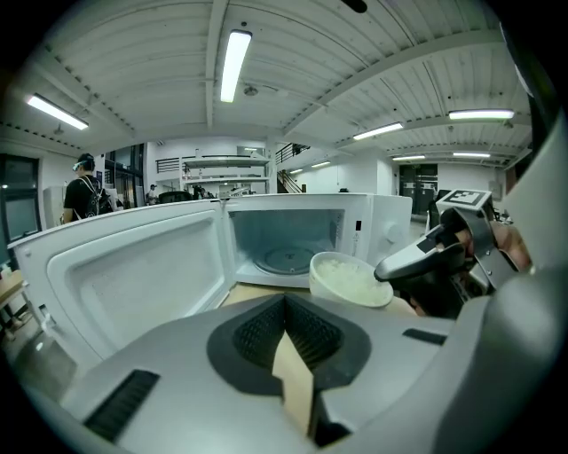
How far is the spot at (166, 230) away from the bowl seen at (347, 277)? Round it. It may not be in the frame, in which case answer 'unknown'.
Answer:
1 ft.
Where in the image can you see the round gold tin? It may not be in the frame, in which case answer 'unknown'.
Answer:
unknown
